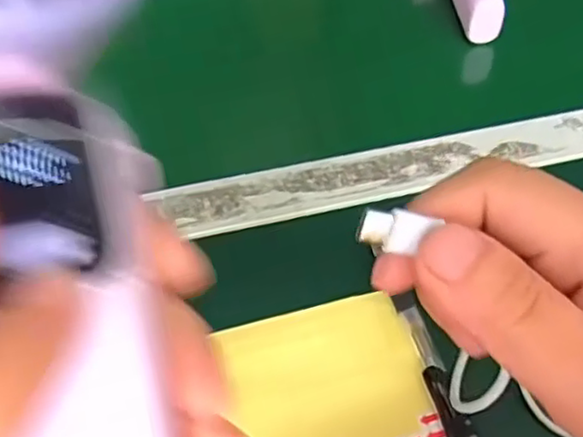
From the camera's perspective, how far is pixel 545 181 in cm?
15.5

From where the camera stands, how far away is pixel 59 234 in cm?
12.0

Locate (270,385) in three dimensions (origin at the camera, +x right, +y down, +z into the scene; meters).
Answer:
(-0.010, 0.084, 0.334)

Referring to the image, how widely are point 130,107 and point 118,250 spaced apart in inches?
29.63

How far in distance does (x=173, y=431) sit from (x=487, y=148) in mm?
341

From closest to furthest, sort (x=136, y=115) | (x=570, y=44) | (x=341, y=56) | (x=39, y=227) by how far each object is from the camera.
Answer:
(x=39, y=227), (x=570, y=44), (x=136, y=115), (x=341, y=56)

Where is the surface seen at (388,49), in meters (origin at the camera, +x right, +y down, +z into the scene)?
(0.139, -0.244, 0.915)

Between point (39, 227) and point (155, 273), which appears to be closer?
point (39, 227)

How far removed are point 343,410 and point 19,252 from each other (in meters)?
0.250

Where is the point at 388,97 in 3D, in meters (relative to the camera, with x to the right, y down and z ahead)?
(0.130, -0.164, 0.857)

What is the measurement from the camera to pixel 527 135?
431 millimetres

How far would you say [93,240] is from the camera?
0.411ft

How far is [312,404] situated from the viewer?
334mm

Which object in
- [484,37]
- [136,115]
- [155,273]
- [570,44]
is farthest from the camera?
[136,115]

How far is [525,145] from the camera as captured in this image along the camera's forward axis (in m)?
0.426

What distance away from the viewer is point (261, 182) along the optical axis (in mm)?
423

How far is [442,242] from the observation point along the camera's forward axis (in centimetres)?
15.3

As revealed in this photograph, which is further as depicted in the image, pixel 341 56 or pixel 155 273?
pixel 341 56

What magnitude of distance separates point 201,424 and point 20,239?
0.056m

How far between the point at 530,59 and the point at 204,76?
0.444 metres

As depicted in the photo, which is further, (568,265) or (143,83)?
(143,83)

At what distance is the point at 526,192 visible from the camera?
154 millimetres

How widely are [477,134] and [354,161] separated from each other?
0.087 meters
